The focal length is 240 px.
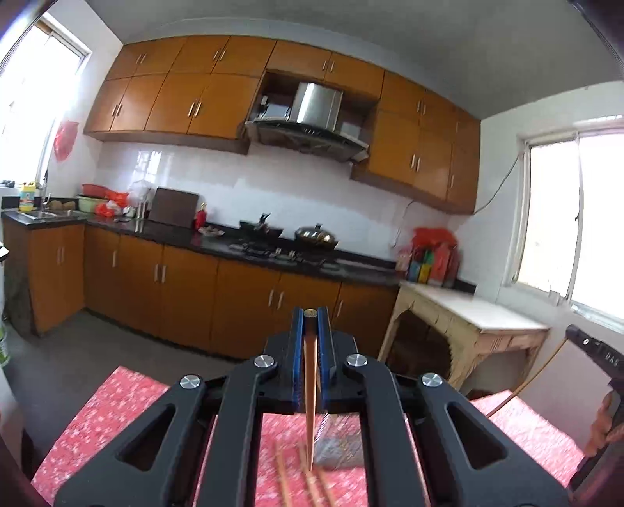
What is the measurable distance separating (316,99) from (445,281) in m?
1.771

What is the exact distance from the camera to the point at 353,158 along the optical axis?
1.759 meters

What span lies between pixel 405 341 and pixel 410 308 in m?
0.240

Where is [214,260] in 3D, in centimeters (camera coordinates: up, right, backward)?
(-4.1, -56.5, -132.1)

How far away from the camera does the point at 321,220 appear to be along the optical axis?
1945 mm

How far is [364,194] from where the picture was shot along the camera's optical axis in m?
1.971

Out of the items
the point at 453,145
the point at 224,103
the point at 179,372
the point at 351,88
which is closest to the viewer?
the point at 179,372

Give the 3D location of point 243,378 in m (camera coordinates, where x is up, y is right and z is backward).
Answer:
(-0.040, -0.022, -0.067)

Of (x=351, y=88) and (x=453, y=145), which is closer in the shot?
(x=351, y=88)

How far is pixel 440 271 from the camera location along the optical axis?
1758 millimetres

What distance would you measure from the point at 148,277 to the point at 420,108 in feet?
7.757

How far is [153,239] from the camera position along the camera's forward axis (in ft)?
4.083

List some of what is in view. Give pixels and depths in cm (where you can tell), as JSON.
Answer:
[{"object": "silver hood", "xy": [312, 116], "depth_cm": 151.3}, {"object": "sink", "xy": [42, 215]}, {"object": "stove", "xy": [280, 252], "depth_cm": 157.6}, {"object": "brown chopstick", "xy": [309, 390]}, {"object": "worktop", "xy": [116, 406]}]

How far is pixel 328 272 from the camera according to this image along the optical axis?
1.458 m

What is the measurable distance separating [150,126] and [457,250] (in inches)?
105.11

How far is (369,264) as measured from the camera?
2.043 meters

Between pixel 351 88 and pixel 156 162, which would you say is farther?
pixel 156 162

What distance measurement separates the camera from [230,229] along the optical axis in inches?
71.46
